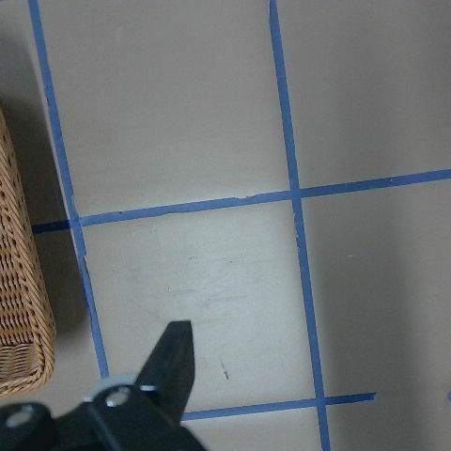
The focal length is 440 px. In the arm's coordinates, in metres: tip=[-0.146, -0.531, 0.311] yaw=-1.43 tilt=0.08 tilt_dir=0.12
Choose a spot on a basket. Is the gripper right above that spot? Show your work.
Basket: pixel (18, 317)
Spot straight below the gripper: (309, 225)
Gap right in the image ≈ -0.310 m
Gap up in the image ≈ -0.093 m
Image right, in the arm's axes = (cos(yaw), sin(yaw)) = (cos(-1.43), sin(-1.43)) = (0.140, -0.990)
Image up, in the arm's axes = (-sin(yaw), cos(yaw)) = (0.990, 0.140)
Move = gap right × image right + gap up × image up = -0.310 × (0.140, -0.990) + (-0.093) × (0.990, 0.140) = (-0.135, 0.294) m
Goal = tip + move = (-0.146, -0.531) + (-0.135, 0.294) = (-0.281, -0.237) m
Distance to move = √((-0.135)² + 0.294²) = 0.324 m
Lined up (within 0.02 m)? 0.324 ≥ 0.02, so no
